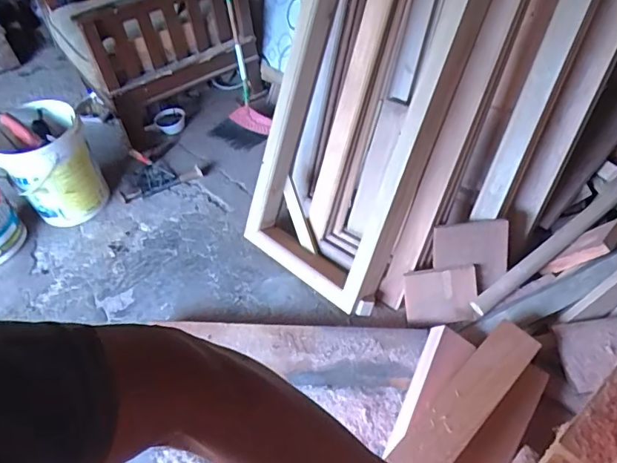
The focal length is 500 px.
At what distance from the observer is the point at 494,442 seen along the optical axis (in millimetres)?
1147

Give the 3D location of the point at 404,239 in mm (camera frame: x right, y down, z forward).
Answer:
(287, 23, 1485)

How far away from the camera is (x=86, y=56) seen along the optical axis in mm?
1856

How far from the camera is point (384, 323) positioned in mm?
1532

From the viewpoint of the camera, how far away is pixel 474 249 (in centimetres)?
140.8

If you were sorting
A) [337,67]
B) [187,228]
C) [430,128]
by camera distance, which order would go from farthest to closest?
[187,228], [337,67], [430,128]

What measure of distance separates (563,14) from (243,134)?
126.3cm

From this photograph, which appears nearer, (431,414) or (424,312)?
(431,414)

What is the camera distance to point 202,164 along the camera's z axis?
2042 mm

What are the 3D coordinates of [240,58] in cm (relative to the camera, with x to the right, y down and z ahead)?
(-28.8, -73.2, 212.3)

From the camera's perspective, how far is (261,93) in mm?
2309

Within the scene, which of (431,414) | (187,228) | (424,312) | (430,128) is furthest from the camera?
(187,228)

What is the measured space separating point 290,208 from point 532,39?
95.3 cm

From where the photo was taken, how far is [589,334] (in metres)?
1.341

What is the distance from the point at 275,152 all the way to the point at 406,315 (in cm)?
65.5

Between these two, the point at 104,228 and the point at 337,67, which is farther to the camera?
the point at 104,228

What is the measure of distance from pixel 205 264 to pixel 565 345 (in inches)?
44.39

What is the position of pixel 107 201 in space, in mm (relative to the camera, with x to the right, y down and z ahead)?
(-764, -114, 1904)

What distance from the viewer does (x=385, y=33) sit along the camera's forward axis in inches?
57.02

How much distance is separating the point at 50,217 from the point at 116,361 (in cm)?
173.8

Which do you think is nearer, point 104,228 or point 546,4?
point 546,4

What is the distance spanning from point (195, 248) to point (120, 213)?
34.9 centimetres

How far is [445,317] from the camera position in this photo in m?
1.469
